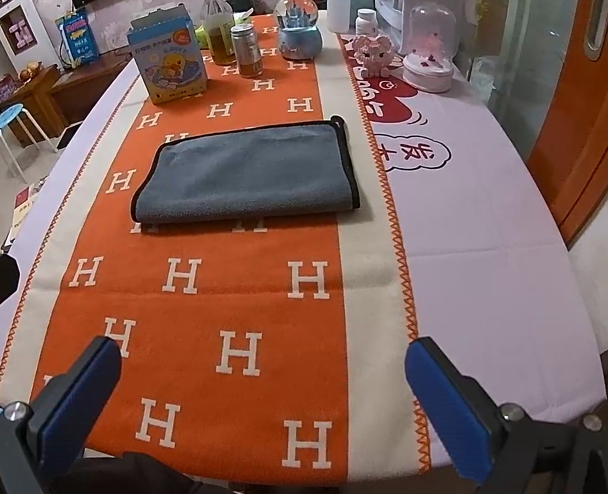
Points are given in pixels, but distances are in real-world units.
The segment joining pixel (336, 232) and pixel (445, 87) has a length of 0.426 metres.
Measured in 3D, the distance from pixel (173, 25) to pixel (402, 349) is 0.643 metres.
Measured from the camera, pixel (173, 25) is 0.501 metres away.
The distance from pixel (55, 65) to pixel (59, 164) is 2.333 metres.
